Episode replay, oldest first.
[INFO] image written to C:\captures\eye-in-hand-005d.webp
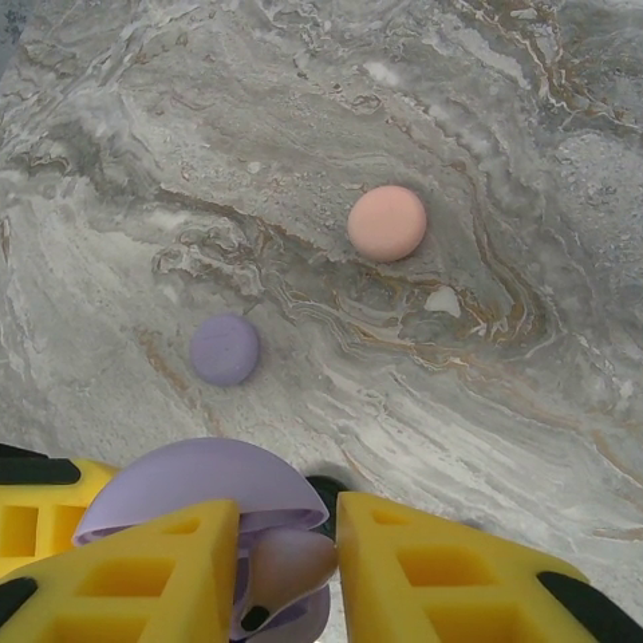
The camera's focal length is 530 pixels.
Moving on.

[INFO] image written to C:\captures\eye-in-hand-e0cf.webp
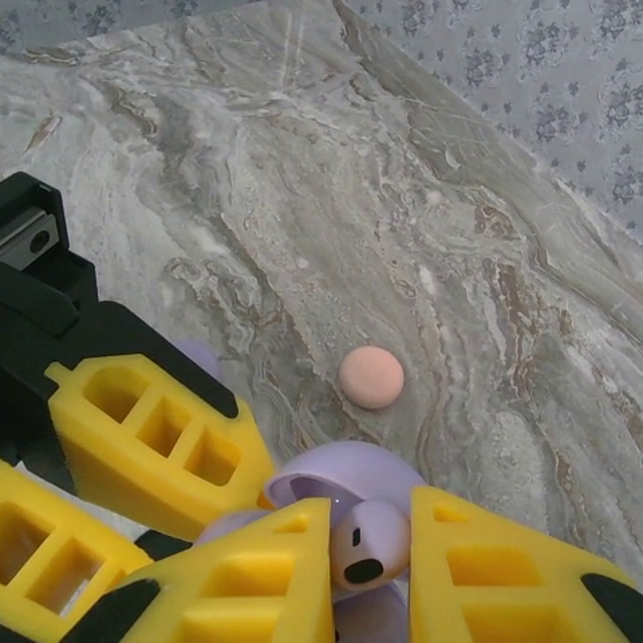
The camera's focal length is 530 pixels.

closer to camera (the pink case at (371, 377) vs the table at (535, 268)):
the pink case
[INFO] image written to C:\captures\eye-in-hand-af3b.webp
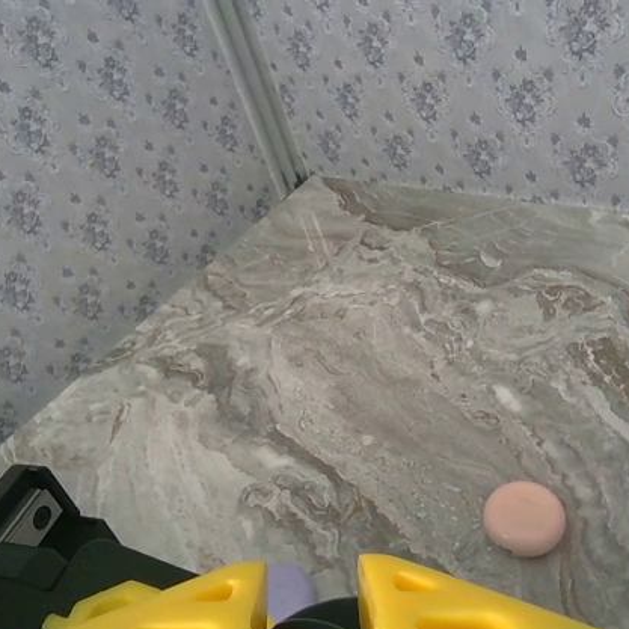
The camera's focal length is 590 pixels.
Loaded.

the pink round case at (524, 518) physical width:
4.9 centimetres
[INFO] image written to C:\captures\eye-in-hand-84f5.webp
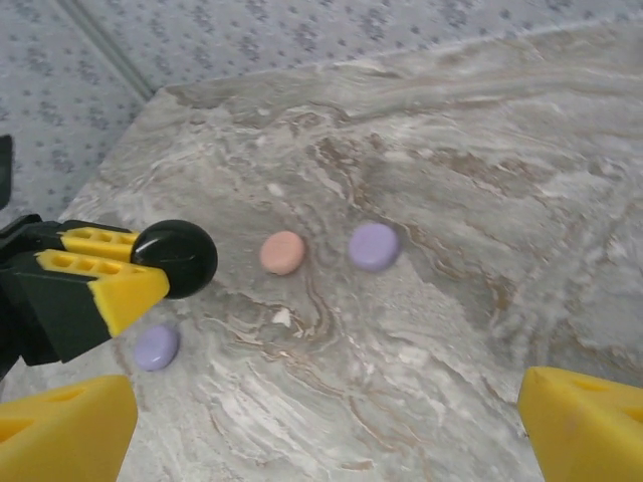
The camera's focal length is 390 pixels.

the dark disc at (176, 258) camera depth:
22.2 centimetres
